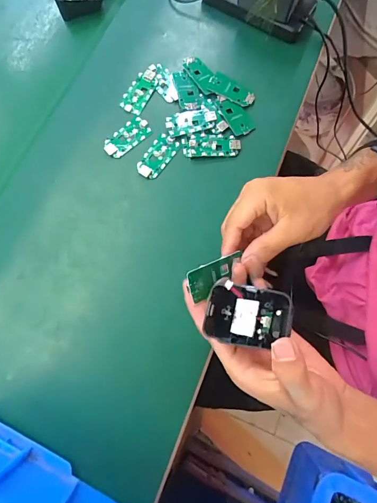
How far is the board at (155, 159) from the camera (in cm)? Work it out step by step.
Edge pixels: (173, 138), (142, 176)
Actual size ≈ 6.2 cm
Size in the image = √((173 - 142)² + (176 - 138)²) = 49 px
Focal length ≈ 330 px
Distance = focal length × actual size / size in the image = 330 × 6.2 / 49 = 41.8 cm
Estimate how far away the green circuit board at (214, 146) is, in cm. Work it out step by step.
Edge pixels: (181, 146), (241, 144)
Actual size ≈ 7.4 cm
Size in the image = √((241 - 181)² + (146 - 144)²) = 60 px
Distance = focal length × actual size / size in the image = 330 × 7.4 / 60 = 40.7 cm
